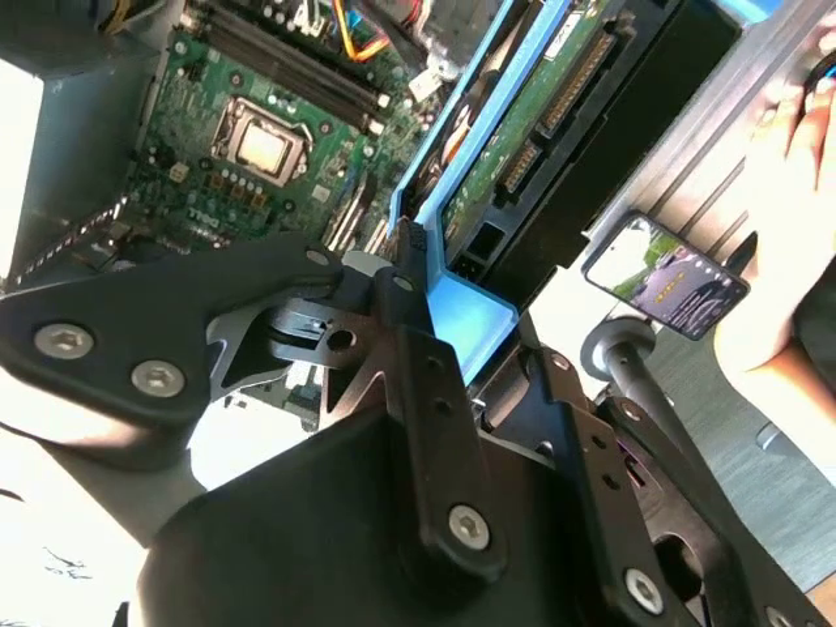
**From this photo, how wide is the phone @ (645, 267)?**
Just about 7.7 cm.

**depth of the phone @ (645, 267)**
It's roughly 48.9 cm from the lens.

